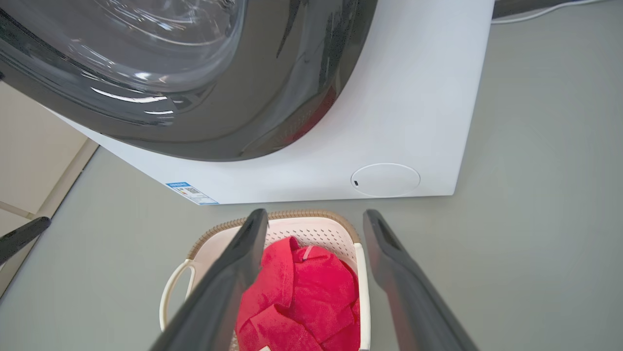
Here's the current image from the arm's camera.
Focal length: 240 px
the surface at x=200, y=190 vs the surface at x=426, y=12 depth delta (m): 0.380
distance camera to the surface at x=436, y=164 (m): 0.312
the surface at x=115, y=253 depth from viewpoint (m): 0.670
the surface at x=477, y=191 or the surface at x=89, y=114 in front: surface at x=89, y=114
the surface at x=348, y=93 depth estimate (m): 0.228
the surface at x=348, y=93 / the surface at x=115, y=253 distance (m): 0.804
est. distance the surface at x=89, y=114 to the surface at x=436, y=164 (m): 0.465
